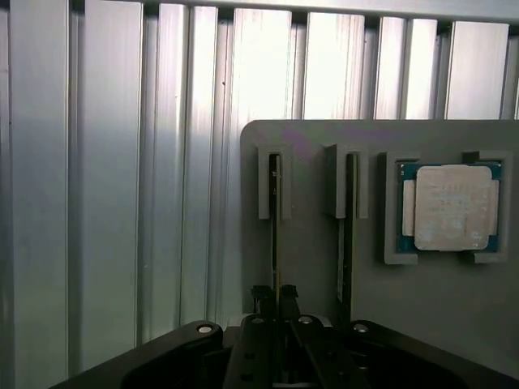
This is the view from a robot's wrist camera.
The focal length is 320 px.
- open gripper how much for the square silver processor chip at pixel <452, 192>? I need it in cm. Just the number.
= 3.8
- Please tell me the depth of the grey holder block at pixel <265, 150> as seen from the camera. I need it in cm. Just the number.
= 14.7
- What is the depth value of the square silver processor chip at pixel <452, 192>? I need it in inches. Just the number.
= 6.2
